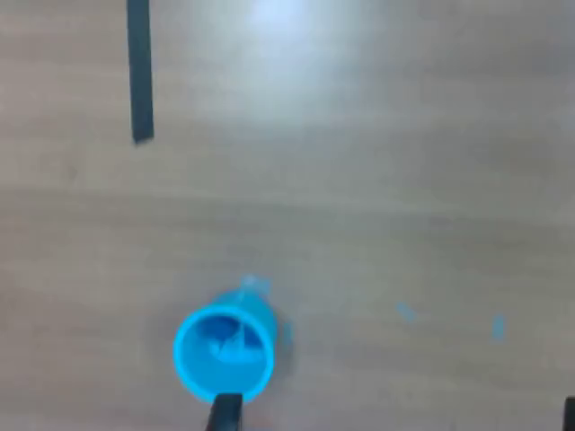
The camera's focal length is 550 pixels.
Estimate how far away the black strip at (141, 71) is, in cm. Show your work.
Real size: about 2.2 cm
Opposite edges: (130, 71), (151, 71)
Apparent size = 151 - 130 = 21 px
Distance = focal length * real size / apparent size = 550 * 2.2 / 21 = 57.6 cm
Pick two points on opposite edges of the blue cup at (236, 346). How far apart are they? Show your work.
Real size: about 9.9 cm
Opposite edges: (173, 346), (274, 346)
Apparent size = 274 - 173 = 101 px
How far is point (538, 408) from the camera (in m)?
0.57
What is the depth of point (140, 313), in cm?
61.6
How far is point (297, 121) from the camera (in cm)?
54.4
